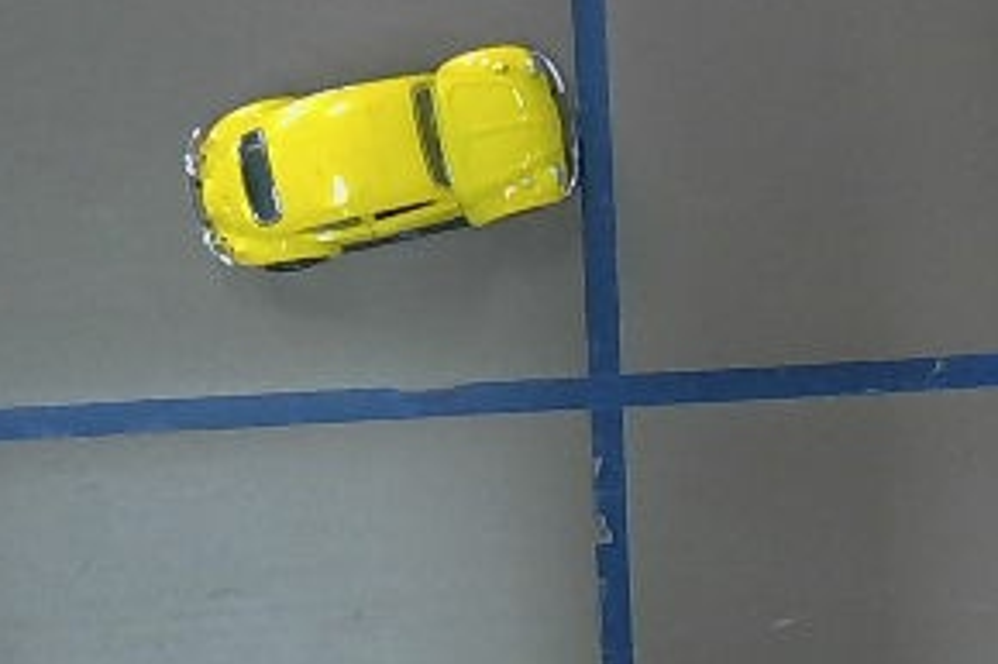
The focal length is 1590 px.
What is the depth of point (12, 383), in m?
0.49
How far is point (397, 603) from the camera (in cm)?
49.3
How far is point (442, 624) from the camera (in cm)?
49.4
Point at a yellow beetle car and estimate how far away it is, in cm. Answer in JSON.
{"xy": [297, 180], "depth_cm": 44.9}
